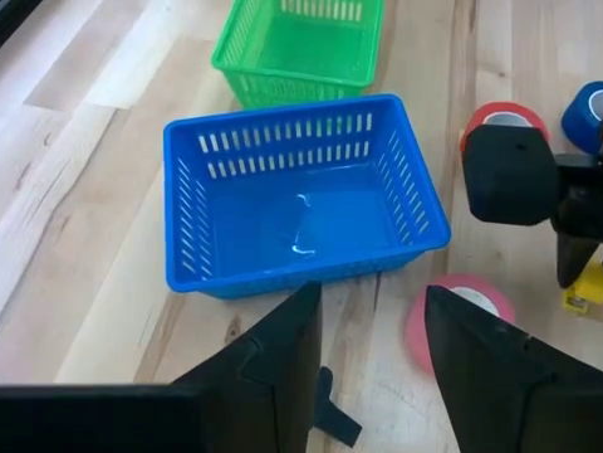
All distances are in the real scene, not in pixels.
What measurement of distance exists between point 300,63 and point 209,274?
0.214 metres

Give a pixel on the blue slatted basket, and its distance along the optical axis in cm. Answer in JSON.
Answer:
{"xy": [298, 195], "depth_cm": 30.0}

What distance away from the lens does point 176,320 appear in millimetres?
263

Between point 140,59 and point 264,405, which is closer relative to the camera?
point 264,405

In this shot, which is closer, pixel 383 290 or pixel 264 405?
pixel 264 405

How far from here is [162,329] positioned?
26.1cm

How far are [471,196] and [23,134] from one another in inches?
13.49

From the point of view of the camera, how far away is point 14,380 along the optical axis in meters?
0.251

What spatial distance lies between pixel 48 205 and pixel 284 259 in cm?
17.7

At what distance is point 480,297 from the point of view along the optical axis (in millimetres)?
236

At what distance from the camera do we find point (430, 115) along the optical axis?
33.7 centimetres

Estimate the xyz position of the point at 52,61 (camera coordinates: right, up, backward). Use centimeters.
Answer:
(-22.0, 14.7, -38.1)

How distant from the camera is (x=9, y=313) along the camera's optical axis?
27.0 centimetres

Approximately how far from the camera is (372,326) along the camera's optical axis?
0.254 m

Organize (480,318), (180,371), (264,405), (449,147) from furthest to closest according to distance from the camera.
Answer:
(449,147)
(180,371)
(480,318)
(264,405)

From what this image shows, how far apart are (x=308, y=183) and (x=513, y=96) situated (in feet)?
0.670

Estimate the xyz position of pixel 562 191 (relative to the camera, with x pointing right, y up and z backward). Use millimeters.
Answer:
(134, 18, -197)

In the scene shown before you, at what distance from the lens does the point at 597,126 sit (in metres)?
0.298
